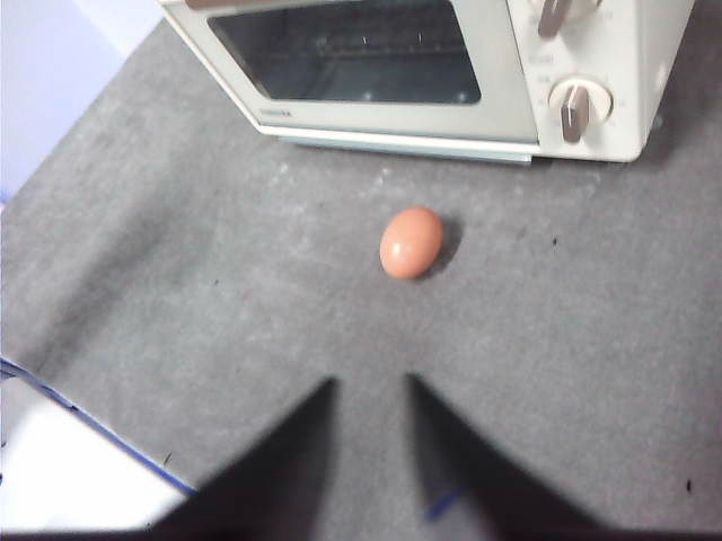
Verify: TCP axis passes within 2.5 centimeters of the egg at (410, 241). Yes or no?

no

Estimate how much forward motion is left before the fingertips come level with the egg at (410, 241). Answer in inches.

9.5 inches

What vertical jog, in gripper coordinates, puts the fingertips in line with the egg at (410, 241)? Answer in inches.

down: 1.6 inches

